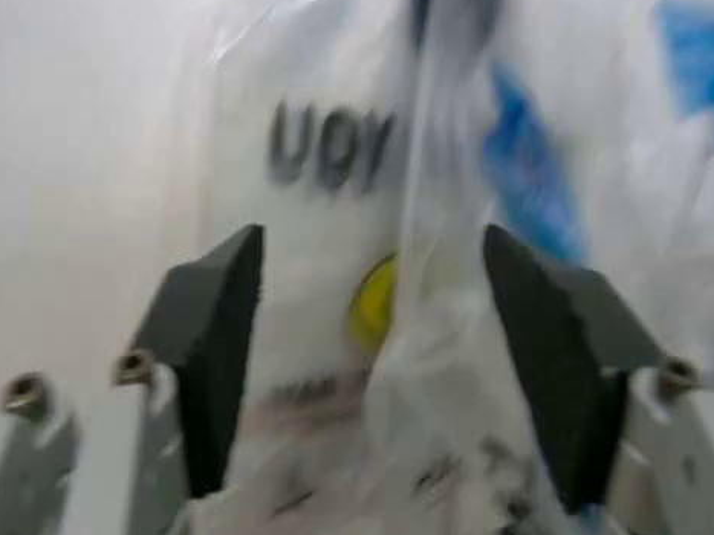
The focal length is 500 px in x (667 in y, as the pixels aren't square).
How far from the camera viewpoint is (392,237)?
349 millimetres

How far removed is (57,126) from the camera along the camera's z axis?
0.288 meters

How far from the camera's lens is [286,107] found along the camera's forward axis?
29.2 centimetres

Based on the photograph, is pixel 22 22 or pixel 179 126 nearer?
pixel 22 22

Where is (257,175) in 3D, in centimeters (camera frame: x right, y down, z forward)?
(-6.0, -4.2, 29.7)

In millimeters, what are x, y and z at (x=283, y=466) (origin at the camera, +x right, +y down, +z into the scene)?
(-55, 111, 369)

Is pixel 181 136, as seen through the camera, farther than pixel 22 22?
Yes

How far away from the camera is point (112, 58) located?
0.286 meters

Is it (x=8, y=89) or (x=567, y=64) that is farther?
(x=567, y=64)

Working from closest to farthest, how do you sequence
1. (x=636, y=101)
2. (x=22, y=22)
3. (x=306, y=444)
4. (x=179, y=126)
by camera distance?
(x=22, y=22)
(x=179, y=126)
(x=306, y=444)
(x=636, y=101)

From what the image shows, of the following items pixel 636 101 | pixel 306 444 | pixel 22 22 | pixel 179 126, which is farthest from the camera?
pixel 636 101

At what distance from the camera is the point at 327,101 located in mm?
301

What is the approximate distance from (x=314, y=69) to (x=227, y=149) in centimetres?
6.2

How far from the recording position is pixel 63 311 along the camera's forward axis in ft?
1.087

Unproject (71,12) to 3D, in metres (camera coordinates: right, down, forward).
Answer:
(-0.161, -0.108, 0.269)

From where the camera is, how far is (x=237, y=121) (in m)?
0.283

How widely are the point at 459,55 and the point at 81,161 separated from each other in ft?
0.801

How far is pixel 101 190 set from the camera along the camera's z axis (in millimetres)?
311

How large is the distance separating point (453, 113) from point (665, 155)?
289mm

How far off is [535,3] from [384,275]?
17.3 cm

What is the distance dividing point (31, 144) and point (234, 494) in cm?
21.6

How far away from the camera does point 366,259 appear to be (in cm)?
34.6

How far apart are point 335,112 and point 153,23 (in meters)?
0.115
